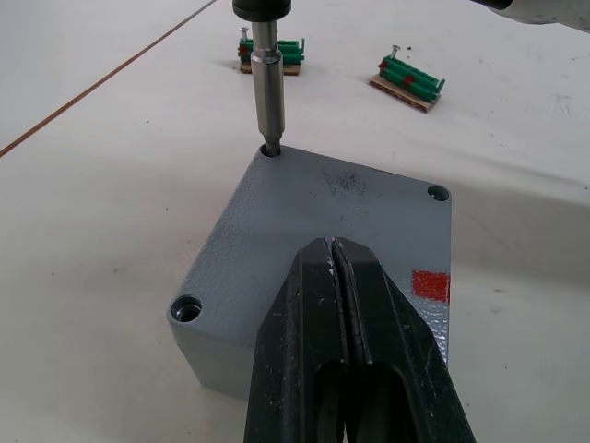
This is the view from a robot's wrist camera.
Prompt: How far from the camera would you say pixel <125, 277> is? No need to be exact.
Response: I'd estimate 16 cm.

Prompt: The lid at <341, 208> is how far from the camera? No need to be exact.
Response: The depth is 12 cm.

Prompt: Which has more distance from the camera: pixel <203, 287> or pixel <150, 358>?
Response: My answer is pixel <150, 358>.

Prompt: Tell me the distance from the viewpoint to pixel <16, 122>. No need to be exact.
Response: Pixel <16, 122> sits about 21 cm away.

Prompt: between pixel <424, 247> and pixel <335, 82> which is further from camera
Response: Pixel <335, 82> is the farther one.

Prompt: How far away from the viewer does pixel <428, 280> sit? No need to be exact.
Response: The depth is 11 cm.

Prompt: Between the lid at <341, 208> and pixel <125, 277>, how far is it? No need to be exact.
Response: About 10 cm.

